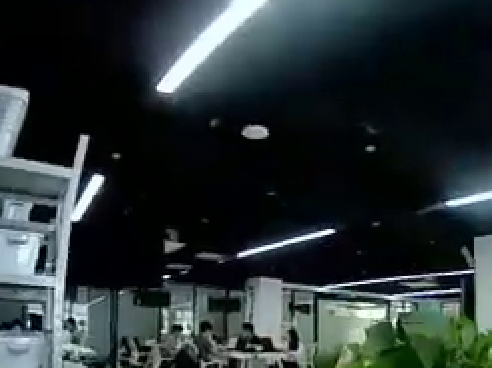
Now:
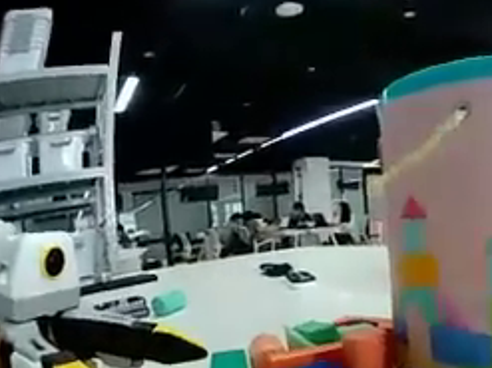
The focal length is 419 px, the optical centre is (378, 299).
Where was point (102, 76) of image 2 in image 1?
[64, 179]
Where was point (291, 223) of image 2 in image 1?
[239, 345]
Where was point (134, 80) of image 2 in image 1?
[99, 179]
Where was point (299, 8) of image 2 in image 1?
[265, 133]
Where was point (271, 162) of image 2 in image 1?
[225, 277]
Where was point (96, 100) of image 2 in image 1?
[57, 200]
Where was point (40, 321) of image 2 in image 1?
out of view
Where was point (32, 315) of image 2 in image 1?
out of view
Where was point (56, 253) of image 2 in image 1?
out of view
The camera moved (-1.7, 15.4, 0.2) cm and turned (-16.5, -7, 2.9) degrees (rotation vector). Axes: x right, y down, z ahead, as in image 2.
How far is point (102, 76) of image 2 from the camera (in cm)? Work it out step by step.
In image 1: (64, 179)
Lens distortion: too large to triangulate
Depth by eye ≈ 162.2 cm
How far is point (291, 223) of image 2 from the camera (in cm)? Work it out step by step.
In image 1: (239, 345)
Lens distortion: too large to triangulate
Depth by eye ≈ 579.6 cm
